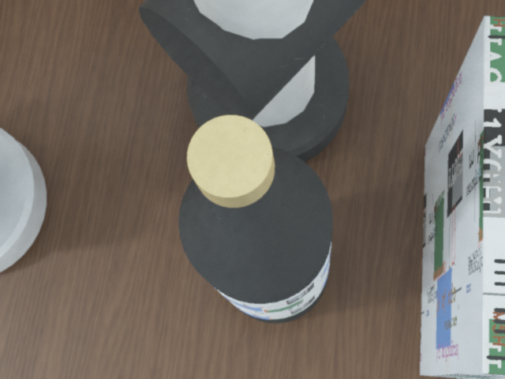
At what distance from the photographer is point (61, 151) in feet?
1.983

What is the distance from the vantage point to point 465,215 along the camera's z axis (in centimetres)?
39.6

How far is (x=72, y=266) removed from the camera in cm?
58.3

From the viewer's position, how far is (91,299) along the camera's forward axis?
576 mm

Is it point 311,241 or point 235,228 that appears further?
point 311,241

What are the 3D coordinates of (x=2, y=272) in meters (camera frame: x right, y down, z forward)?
(-0.184, 0.061, 0.586)

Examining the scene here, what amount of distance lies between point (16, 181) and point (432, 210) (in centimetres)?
29.0

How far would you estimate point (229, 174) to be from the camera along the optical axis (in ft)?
0.908

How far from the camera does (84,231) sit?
588 millimetres

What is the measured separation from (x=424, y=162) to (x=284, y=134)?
0.107 m

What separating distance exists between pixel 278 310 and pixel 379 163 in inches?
6.64

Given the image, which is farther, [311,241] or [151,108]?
[151,108]

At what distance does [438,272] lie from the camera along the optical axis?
482mm

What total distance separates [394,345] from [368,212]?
9.6cm

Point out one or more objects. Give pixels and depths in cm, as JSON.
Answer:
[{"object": "bottle", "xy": [256, 221], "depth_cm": 32.1}]

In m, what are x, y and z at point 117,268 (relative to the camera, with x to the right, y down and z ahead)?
(-0.099, 0.058, 0.580)

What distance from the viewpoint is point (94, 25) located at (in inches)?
24.67

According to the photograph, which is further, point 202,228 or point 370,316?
point 370,316
